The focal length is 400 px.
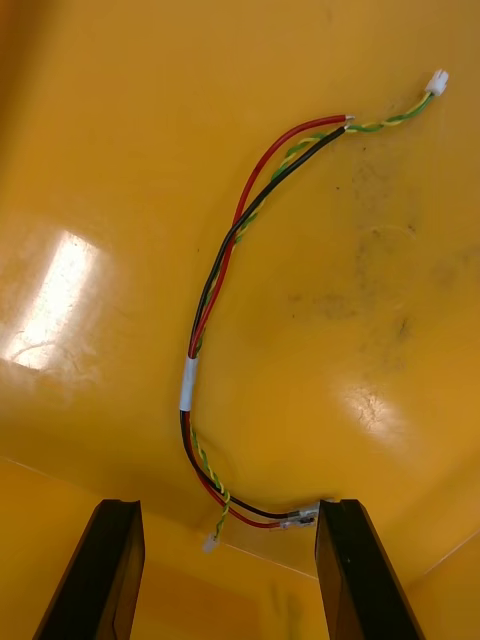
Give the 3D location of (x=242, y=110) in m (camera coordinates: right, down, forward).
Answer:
(0.003, -0.062, 0.116)

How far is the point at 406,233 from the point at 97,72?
10.7cm

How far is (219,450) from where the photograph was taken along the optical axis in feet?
0.56

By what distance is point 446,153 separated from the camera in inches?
4.76

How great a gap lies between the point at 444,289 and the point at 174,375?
0.10 metres

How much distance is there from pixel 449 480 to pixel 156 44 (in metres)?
0.20

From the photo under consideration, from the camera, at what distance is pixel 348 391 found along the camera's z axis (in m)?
0.16

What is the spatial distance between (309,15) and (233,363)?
11.1 centimetres

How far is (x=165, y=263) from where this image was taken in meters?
0.14

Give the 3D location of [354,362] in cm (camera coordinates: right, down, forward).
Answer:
(4.7, 1.6, 15.2)

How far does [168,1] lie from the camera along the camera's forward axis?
10.5 cm

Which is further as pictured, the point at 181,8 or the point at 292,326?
the point at 292,326

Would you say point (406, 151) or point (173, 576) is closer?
point (406, 151)

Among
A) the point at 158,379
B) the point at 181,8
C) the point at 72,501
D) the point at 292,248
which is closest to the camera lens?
the point at 181,8

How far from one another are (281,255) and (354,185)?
1.25 inches

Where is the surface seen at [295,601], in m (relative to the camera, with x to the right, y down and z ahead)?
(0.032, 0.140, 0.193)

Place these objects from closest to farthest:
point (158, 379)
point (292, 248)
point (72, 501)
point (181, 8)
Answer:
point (181, 8) → point (292, 248) → point (158, 379) → point (72, 501)

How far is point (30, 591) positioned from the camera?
140 millimetres

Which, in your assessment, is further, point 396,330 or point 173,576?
point 173,576

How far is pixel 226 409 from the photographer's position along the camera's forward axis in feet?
0.53

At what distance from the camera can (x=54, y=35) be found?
0.353 ft

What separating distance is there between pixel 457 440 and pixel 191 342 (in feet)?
0.40

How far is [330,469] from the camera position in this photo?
0.573 feet
